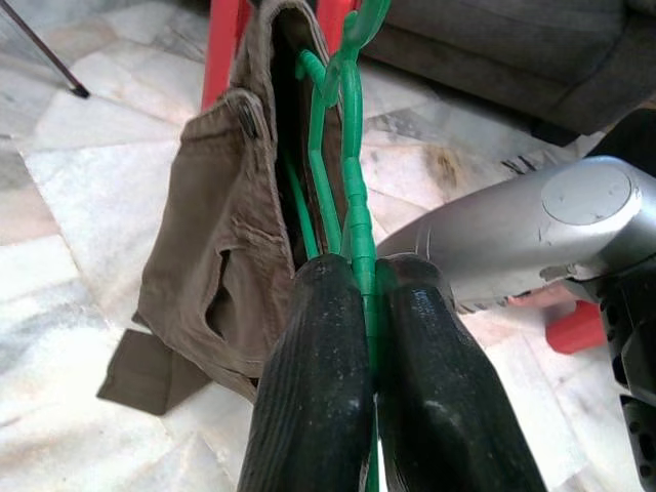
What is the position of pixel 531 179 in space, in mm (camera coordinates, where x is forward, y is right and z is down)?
(298, 145, -48)

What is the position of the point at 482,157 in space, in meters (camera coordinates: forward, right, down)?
(1.261, 0.463, -0.270)

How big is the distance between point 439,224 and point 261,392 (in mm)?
302

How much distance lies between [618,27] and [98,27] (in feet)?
4.48

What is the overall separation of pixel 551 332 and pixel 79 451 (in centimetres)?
99.0

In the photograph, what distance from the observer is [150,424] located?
0.71 metres

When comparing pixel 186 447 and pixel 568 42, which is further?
pixel 568 42

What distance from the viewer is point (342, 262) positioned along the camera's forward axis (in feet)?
0.27

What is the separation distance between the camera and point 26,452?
0.64 meters

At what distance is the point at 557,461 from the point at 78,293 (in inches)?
39.95

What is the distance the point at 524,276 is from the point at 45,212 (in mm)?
918

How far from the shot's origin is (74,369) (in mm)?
717

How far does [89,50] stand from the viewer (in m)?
1.10

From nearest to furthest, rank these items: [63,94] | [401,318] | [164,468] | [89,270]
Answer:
1. [401,318]
2. [164,468]
3. [89,270]
4. [63,94]

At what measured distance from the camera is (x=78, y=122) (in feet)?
3.21

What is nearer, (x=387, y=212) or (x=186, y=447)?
(x=186, y=447)

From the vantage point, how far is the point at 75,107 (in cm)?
99.6

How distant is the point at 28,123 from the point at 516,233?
1.08 metres

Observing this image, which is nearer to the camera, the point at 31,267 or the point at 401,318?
the point at 401,318

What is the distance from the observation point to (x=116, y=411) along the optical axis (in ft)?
2.31

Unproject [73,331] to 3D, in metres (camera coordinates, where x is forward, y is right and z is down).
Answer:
(0.746, -0.471, 0.158)

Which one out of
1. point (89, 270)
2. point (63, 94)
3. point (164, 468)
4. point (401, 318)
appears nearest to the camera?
point (401, 318)

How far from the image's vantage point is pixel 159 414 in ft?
2.37
